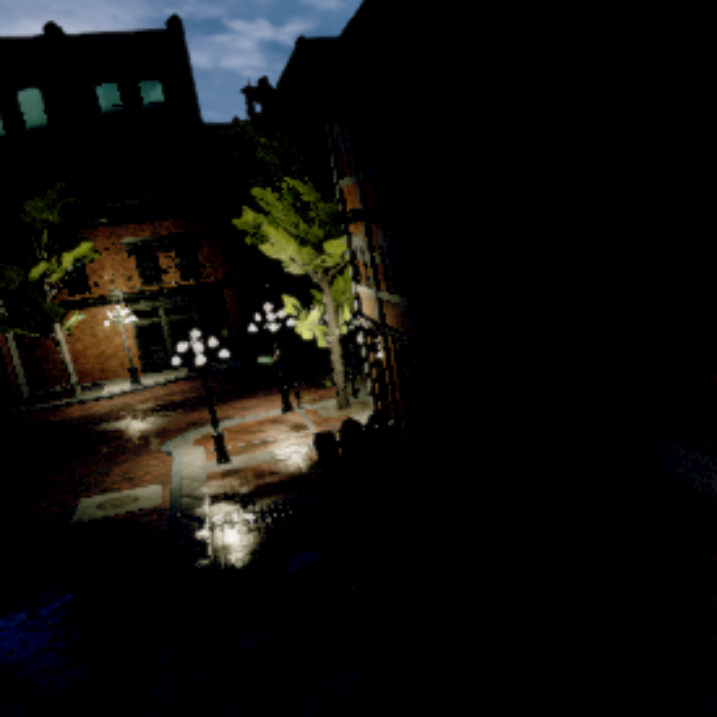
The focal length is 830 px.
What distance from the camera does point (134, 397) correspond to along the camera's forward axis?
38.0m

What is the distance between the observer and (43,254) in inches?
1484

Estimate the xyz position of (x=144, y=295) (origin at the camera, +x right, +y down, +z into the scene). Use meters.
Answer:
(-9.73, -2.55, 42.22)

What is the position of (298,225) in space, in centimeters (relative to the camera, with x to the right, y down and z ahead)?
(-159, -372, 2604)

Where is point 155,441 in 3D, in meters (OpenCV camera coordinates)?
(-6.47, 2.97, 28.68)

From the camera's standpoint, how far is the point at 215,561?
16503mm

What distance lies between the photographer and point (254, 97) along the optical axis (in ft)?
89.1

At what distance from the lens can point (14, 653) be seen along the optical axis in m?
14.3

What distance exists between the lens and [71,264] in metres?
39.5

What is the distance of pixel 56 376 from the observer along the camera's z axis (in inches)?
1664

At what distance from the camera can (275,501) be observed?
19582 mm

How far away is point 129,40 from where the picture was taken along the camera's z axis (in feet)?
134
